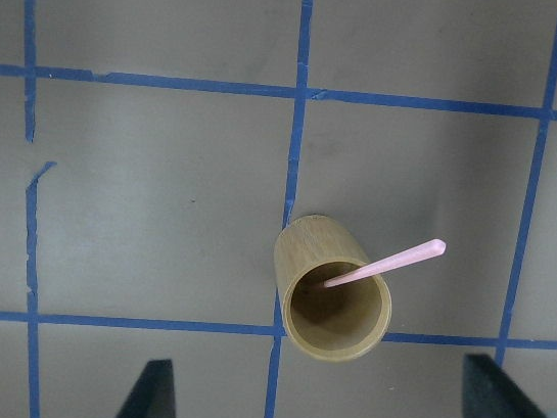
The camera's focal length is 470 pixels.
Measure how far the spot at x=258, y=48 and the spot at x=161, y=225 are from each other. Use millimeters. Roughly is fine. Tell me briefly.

Roughly 191 mm.

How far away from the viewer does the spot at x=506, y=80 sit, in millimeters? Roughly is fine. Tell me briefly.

440 mm or so.

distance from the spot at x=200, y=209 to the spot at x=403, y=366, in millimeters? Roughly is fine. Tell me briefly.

That's roughly 271 mm.

